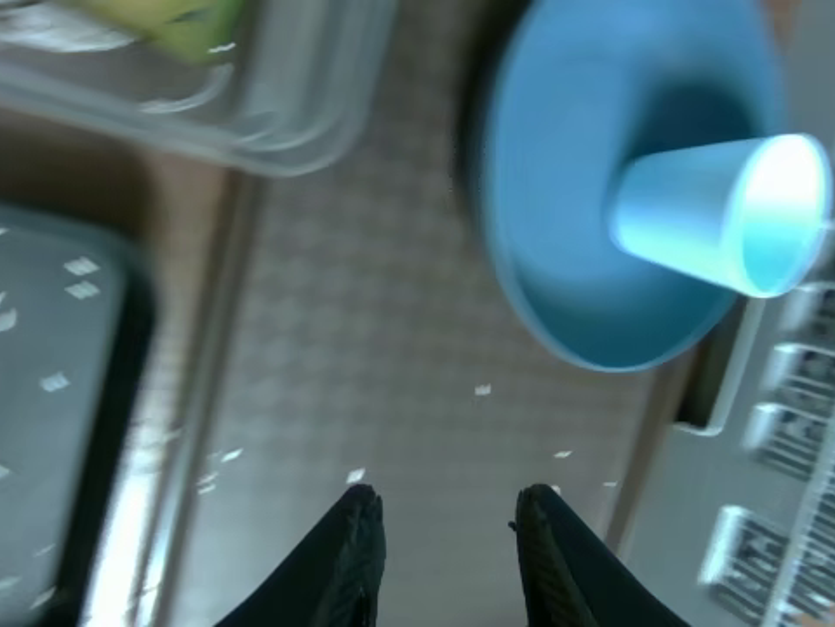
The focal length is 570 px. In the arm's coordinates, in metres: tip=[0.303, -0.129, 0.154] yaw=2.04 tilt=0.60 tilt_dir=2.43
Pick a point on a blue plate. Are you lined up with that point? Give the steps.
Blue plate: at (635, 77)
Spot straight below the gripper: (230, 315)
Offset right in the image: about 0.219 m
Offset up in the image: about 0.109 m
Image right, in the arm's axes = (cos(yaw), sin(yaw)) = (cos(2.04), sin(2.04)) = (-0.452, 0.892)
Image up, in the arm's axes = (-sin(yaw), cos(yaw)) = (-0.892, -0.452)
Move = offset right * image right + offset up * image up = 0.219 * (-0.452, 0.892) + 0.109 * (-0.892, -0.452) = (-0.196, 0.146) m
Target = tip + move = (0.303, -0.129) + (-0.196, 0.146) = (0.107, 0.017) m
Length of the move = sqrt((-0.196)^2 + 0.146^2) = 0.244 m
Lined up (within 0.02 m)? 0.244 >= 0.02, so no
